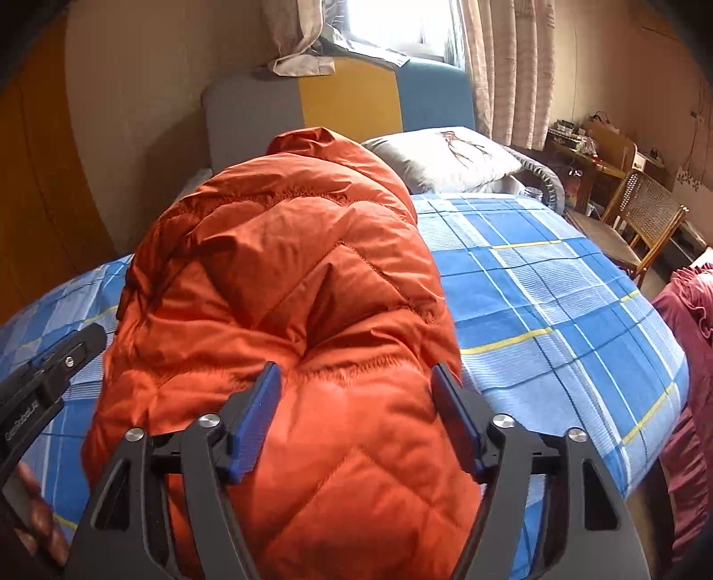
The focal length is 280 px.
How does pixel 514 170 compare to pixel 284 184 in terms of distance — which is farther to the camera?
pixel 514 170

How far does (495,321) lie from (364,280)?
18.4 centimetres

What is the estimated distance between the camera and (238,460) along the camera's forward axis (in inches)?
2.47

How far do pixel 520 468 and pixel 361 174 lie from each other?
0.22 meters

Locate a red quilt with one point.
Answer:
[690, 357]

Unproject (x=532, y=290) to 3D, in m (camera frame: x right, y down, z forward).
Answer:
(0.221, -0.010, 0.295)

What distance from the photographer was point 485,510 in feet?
0.14

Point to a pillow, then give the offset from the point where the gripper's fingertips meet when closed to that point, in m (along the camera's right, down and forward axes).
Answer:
(445, 156), offset (0.254, -0.440, 0.551)

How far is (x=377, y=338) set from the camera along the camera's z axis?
0.13 metres

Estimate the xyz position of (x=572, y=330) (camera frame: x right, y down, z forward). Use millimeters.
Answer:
(247, 36, 242)

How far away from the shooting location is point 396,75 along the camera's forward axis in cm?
81.0

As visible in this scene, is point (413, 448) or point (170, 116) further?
point (170, 116)

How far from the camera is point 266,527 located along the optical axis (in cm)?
7.0

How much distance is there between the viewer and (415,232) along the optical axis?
0.19 meters

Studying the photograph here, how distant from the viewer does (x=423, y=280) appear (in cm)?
16.4

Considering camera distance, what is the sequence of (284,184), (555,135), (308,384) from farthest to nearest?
(555,135), (284,184), (308,384)

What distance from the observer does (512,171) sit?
77.3cm

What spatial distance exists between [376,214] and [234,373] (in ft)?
0.44

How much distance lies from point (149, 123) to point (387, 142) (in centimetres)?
119.3
